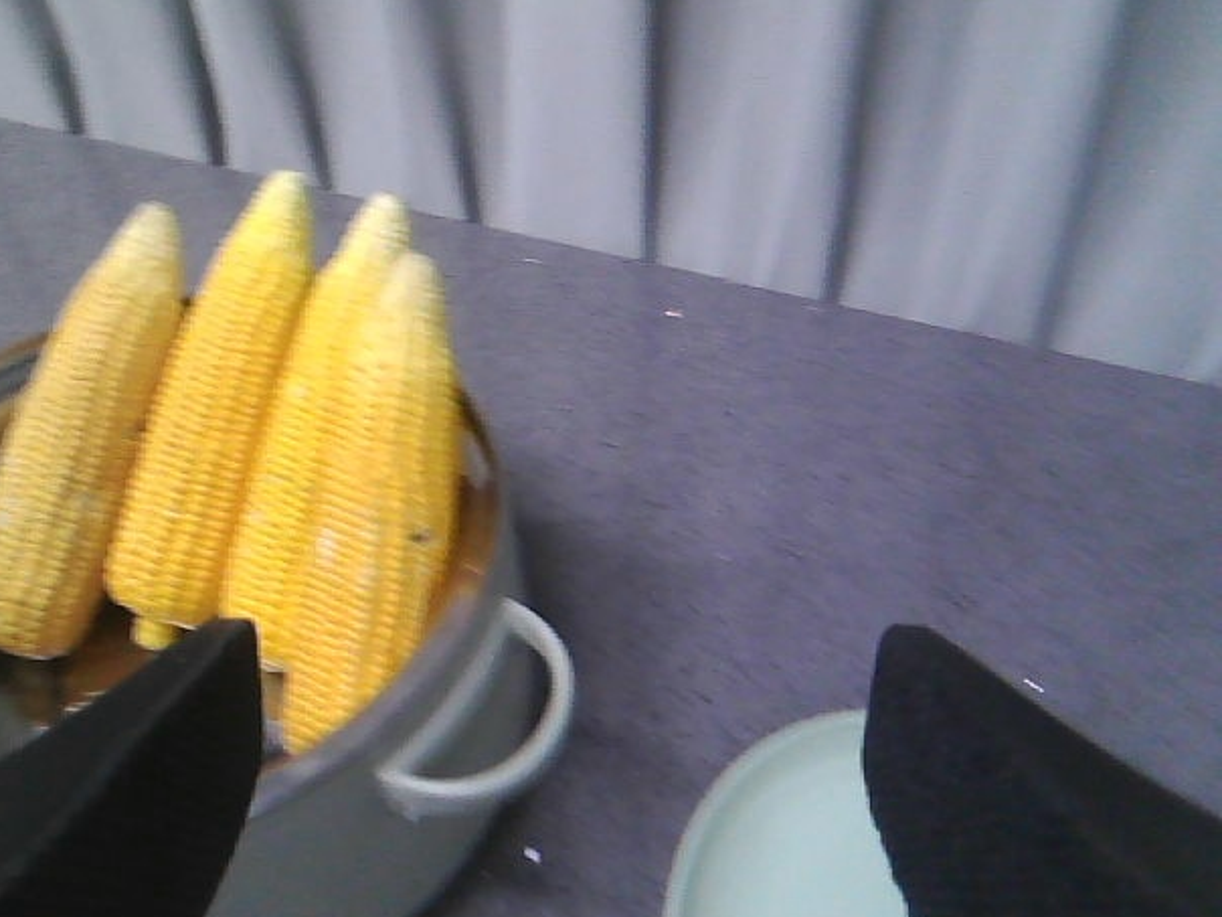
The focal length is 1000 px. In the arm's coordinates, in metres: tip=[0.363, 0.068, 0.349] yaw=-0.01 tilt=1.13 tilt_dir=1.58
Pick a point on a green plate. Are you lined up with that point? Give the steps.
Green plate: at (779, 881)
Where the gripper would land, going straight down: below the picture
Offset right in the picture: about 0.074 m
Offset up in the picture: about 0.086 m
Picture right, in the arm's axes = (cos(yaw), sin(yaw)) = (cos(-0.01), sin(-0.01)) = (1.000, -0.010)
Picture up, in the arm's axes = (-sin(yaw), cos(yaw)) = (0.010, 1.000)
Move = offset right * picture right + offset up * picture up = 0.074 * (1.000, -0.010) + 0.086 * (0.010, 1.000) = (0.075, 0.085) m
Goal = tip + move = (0.363, 0.068) + (0.075, 0.085) = (0.438, 0.153) m
Length of the move = sqrt(0.075^2 + 0.085^2) = 0.113 m
Lined up (within 0.02 m)? 0.113 >= 0.02, so no
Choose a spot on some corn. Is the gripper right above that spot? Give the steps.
Corn: at (37, 547)
Where the gripper would land, going straight down: below the picture
Offset right in the picture: about -0.204 m
Offset up in the picture: about 0.172 m
Picture right, in the arm's axes = (cos(yaw), sin(yaw)) = (cos(-0.01), sin(-0.01)) = (1.000, -0.010)
Picture up, in the arm's axes = (-sin(yaw), cos(yaw)) = (0.010, 1.000)
Move = offset right * picture right + offset up * picture up = -0.204 * (1.000, -0.010) + 0.172 * (0.010, 1.000) = (-0.202, 0.174) m
Goal = tip + move = (0.363, 0.068) + (-0.202, 0.174) = (0.161, 0.242) m
Length of the move = sqrt((-0.202)^2 + 0.174^2) = 0.267 m
Lined up (within 0.02 m)? 0.267 >= 0.02, so no
